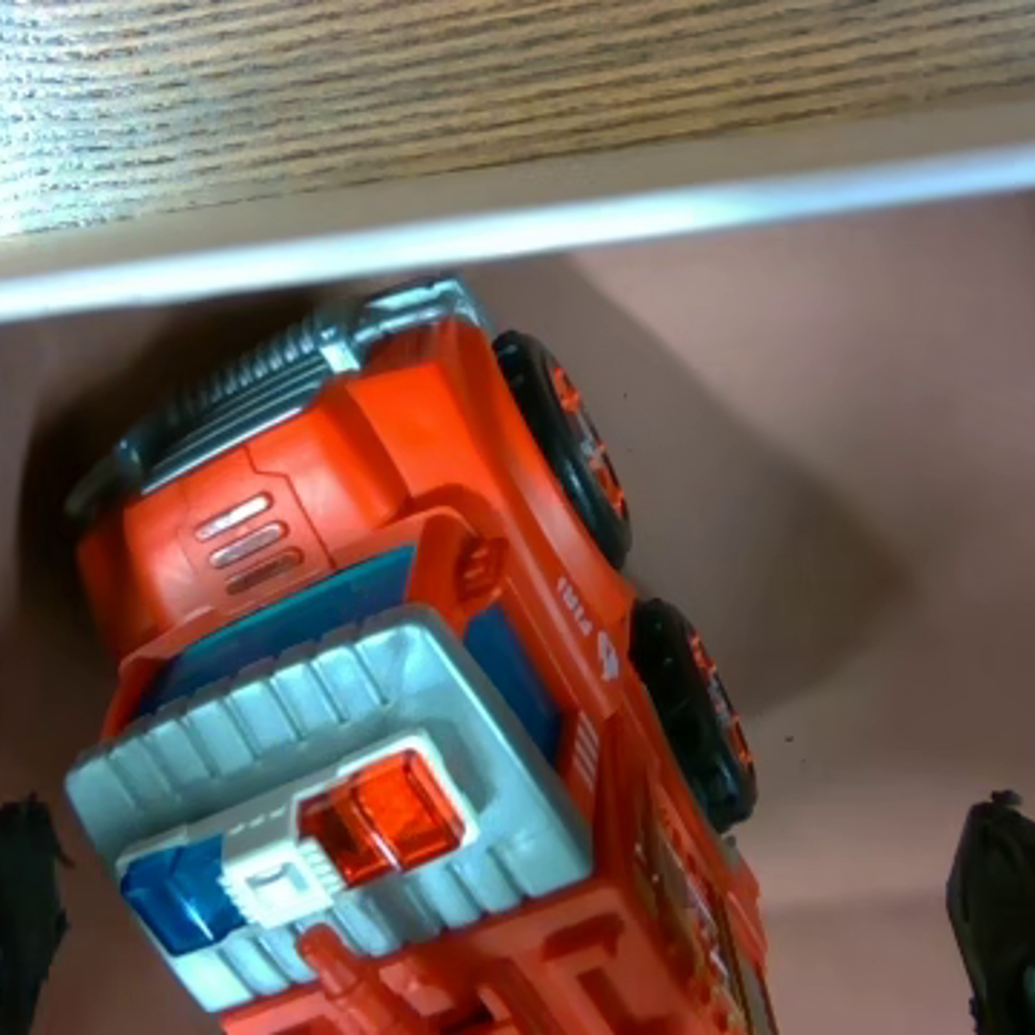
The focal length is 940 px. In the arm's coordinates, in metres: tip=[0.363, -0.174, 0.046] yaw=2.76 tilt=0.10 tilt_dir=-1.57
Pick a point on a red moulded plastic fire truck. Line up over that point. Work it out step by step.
Red moulded plastic fire truck: pixel (415, 786)
Going straight down, the gripper lands at: (501, 850)
Gap right in the picture: about -0.007 m
Gap up in the picture: about 0.019 m
Picture right, in the arm's axes = (cos(yaw), sin(yaw)) = (cos(2.76), sin(2.76)) = (-0.928, 0.372)
Picture up, in the arm's axes = (-sin(yaw), cos(yaw)) = (-0.372, -0.928)
Move = gap right * picture right + gap up * picture up = -0.007 * (-0.928, 0.372) + 0.019 * (-0.372, -0.928) = (-0.001, -0.020) m
Target = tip + move = (0.363, -0.174) + (-0.001, -0.020) = (0.362, -0.194) m
Distance to move = sqrt((-0.001)^2 + (-0.020)^2) = 0.02002 m
Lined up before the move (within 0.02 m)? 0.02002 >= 0.02, so no
